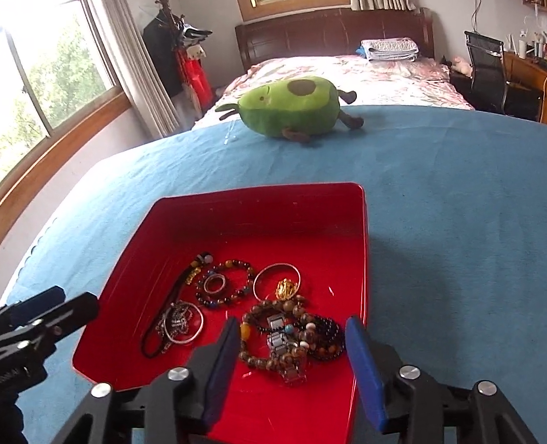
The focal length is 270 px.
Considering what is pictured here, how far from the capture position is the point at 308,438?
0.510 feet

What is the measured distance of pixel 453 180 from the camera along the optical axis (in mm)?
310

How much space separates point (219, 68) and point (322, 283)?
284.0 centimetres

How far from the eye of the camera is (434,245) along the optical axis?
250 millimetres

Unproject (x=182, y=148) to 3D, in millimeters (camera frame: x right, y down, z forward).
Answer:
(-216, -177, 609)

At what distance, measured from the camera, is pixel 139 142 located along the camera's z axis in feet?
5.98

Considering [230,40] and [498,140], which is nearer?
[498,140]

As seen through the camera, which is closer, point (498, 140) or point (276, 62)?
point (498, 140)

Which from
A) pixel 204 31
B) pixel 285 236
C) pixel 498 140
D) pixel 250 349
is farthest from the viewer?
pixel 204 31

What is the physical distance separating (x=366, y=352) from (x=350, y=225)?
211mm

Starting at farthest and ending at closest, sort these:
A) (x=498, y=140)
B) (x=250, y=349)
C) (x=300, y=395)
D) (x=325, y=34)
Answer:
(x=325, y=34) > (x=498, y=140) > (x=250, y=349) > (x=300, y=395)

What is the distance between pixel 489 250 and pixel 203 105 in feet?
7.78

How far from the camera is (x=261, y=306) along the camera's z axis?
0.24 meters

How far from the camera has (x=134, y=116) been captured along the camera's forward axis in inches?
69.32

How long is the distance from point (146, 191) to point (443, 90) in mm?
1773

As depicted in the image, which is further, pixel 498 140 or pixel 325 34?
pixel 325 34

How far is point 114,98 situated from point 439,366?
2153 mm

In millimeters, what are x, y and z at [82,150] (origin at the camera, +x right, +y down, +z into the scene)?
(-1193, -478, 1353)

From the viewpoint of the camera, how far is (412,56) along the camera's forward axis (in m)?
1.65

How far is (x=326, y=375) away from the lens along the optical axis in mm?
191

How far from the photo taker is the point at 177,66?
198.0cm

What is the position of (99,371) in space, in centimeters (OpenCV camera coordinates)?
(-18.5, 14.6, 20.8)

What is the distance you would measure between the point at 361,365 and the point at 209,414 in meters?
0.05
